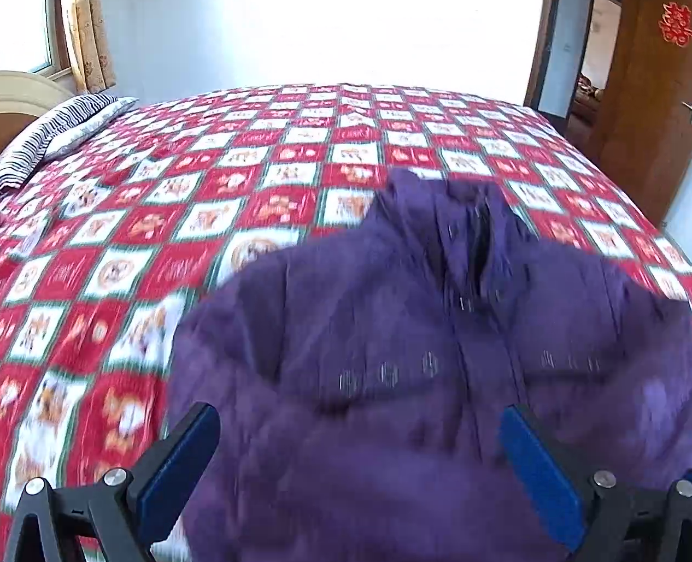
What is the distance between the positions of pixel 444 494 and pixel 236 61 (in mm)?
2116

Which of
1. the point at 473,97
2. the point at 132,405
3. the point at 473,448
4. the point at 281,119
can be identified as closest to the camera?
the point at 473,448

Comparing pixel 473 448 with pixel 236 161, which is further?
pixel 236 161

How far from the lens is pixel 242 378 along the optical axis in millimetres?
202

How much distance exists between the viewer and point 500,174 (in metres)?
0.504

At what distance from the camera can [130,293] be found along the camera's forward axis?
313mm

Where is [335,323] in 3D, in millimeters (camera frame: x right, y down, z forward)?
(-8, 30, 237)

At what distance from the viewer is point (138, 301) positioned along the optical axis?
0.305 metres

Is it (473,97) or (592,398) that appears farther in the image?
(473,97)

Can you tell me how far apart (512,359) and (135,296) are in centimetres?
36.3

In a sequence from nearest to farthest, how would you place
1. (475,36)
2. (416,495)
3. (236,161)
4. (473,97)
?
(416,495), (236,161), (473,97), (475,36)

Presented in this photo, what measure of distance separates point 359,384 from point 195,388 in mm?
107

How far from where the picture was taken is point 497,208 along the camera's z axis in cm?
29.7

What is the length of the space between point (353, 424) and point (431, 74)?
6.727ft

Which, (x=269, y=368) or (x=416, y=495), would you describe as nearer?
(x=416, y=495)

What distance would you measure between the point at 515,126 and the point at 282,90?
688 mm

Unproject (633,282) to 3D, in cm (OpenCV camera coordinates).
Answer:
(31.9, -0.6, 27.4)

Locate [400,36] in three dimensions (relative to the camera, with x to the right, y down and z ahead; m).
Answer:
(0.292, -1.401, 1.525)

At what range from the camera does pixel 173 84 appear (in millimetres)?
1610

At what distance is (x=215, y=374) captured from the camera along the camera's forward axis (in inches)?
7.93

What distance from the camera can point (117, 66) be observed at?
4.668 feet

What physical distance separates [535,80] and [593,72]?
7.354ft

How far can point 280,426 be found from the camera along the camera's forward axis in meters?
0.183
